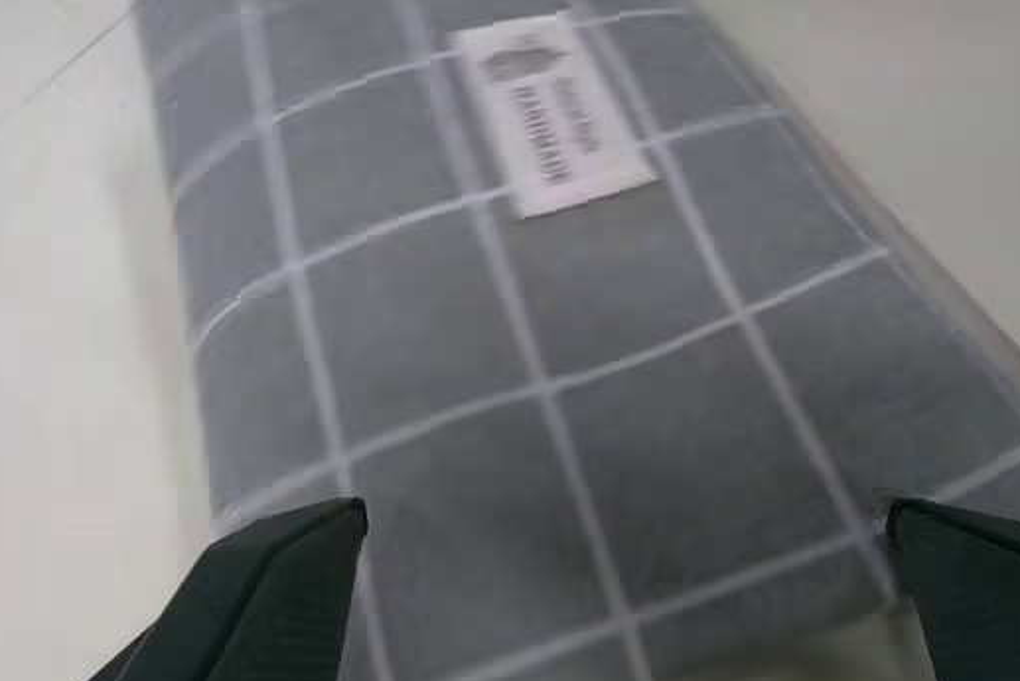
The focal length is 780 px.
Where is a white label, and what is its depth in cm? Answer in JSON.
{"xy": [567, 151], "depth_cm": 13.5}
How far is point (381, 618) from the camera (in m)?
0.10
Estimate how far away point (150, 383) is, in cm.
17.2
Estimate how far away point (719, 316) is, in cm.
11.7
